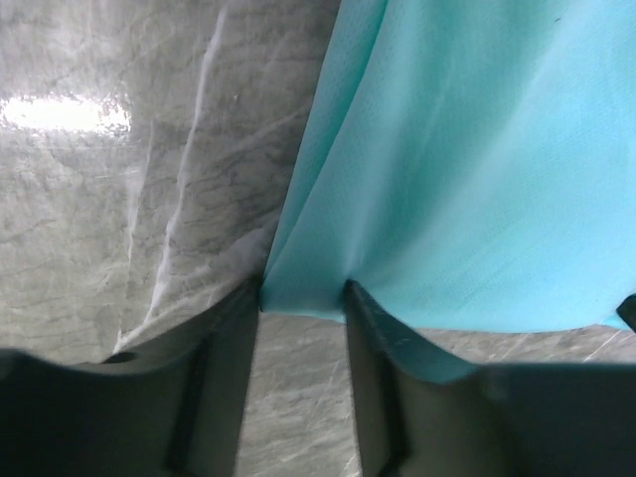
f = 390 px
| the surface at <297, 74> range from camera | 109 mm |
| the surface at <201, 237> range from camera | 133 mm |
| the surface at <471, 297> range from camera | 166 mm |
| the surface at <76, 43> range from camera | 92 mm |
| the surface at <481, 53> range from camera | 108 mm |
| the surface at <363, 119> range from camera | 113 mm |
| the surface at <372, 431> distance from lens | 72 mm |
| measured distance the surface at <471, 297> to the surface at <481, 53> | 98 mm |
